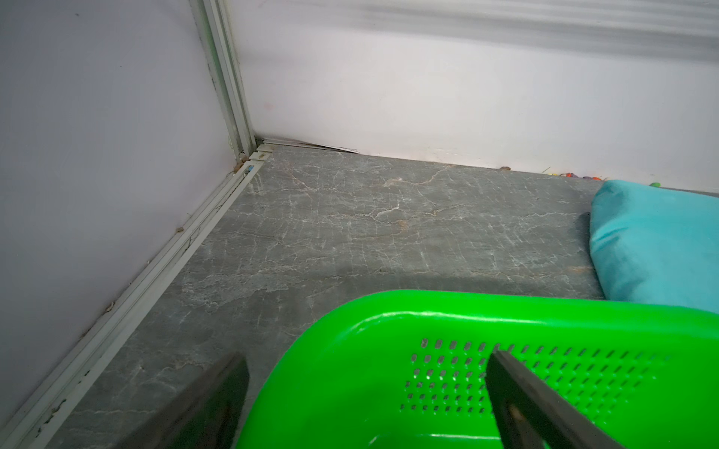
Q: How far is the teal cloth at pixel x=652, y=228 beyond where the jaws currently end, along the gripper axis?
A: 6.9 in.
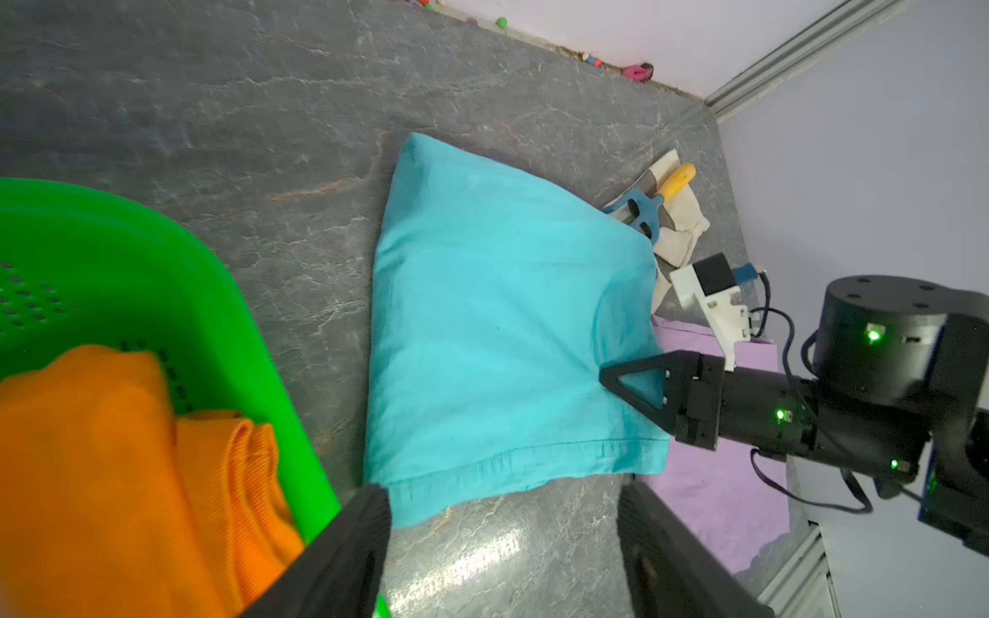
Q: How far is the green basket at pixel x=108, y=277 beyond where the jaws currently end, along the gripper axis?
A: 3.3 in.
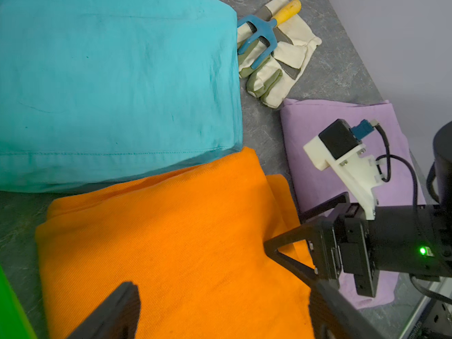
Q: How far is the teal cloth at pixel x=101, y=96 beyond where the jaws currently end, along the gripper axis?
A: 7.0 in.
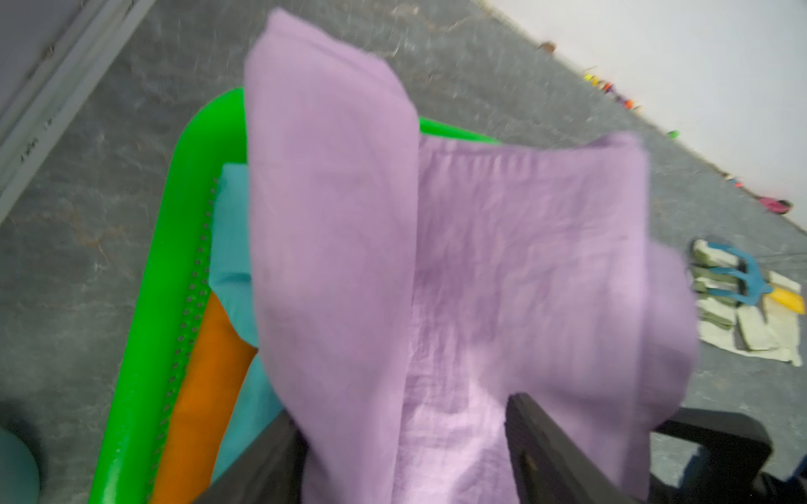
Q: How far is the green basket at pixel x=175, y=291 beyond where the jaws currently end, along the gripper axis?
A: 2.8 in.
